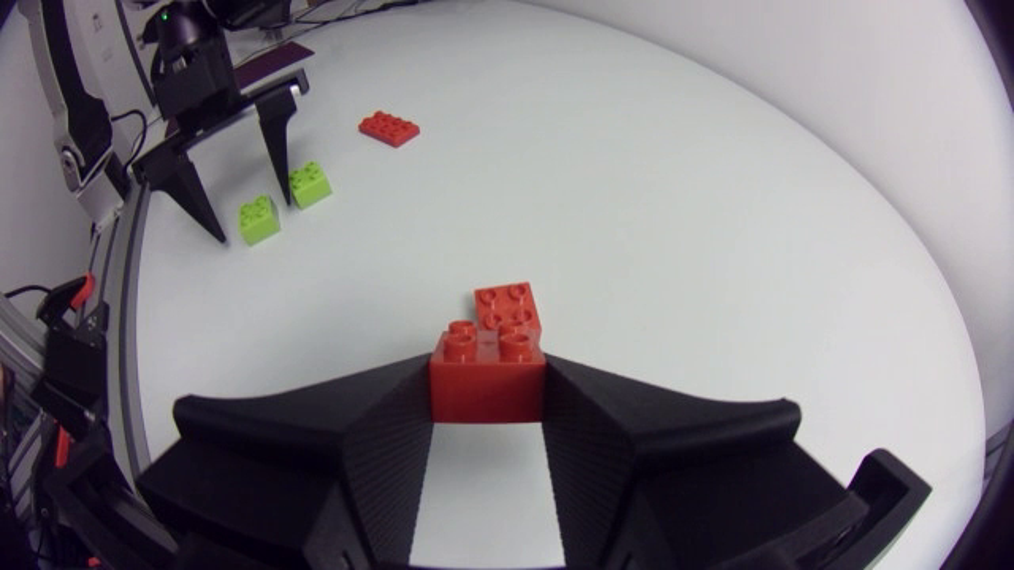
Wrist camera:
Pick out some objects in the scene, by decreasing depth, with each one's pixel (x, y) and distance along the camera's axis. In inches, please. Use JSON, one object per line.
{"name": "green toy brick", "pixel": [309, 184], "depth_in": 10.4}
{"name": "green toy brick", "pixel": [259, 219], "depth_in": 9.5}

